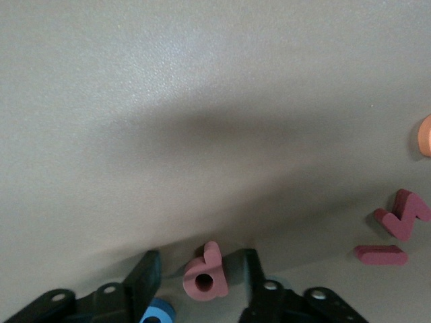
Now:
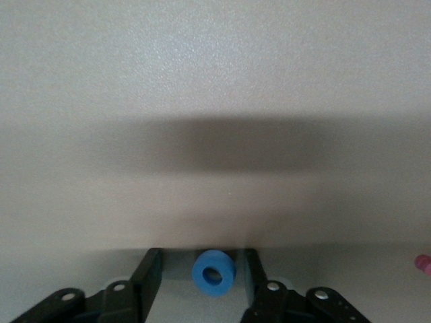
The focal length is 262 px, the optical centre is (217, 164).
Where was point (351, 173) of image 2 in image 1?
[263, 196]
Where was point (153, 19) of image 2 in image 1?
[34, 123]
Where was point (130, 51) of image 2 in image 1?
[25, 156]
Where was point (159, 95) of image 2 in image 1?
[64, 185]
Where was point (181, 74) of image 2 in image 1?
[76, 161]
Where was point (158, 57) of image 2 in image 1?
[51, 153]
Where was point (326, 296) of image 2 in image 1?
on the gripper
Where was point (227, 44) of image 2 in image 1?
[106, 123]
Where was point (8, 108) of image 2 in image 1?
out of view
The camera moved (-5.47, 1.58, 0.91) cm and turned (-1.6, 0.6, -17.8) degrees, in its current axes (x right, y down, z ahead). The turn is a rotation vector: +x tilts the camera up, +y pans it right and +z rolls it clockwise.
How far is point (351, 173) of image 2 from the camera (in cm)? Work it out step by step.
In image 1: (263, 196)
Lens distortion: small
Without the rotation = (263, 196) rotated by (1.6, -0.6, 17.8) degrees = (249, 201)
Disparity in x = 249 - 351 = -102 px
Pixels from centre = 249 - 217 = 32 px
Depth = (focal length · move right - pixels from centre · move ahead) / disparity = (262 · (-5.47) - 32 · 0.91) / (-102) = (-1433.14 - 29.12) / (-102) = -1462.26 / (-102) = 14.3 cm
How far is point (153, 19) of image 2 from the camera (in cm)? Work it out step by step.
In image 1: (34, 123)
Lens distortion: small
Without the rotation = (34, 123) rotated by (1.6, -0.6, 17.8) degrees = (51, 60)
Disparity in x = 51 - 153 = -102 px
Pixels from centre = 51 - 217 = -166 px
Depth = (focal length · move right - pixels from centre · move ahead) / disparity = (262 · (-5.47) - (-166) · 0.91) / (-102) = (-1433.14 - (-151.06)) / (-102) = -1282.08 / (-102) = 12.6 cm
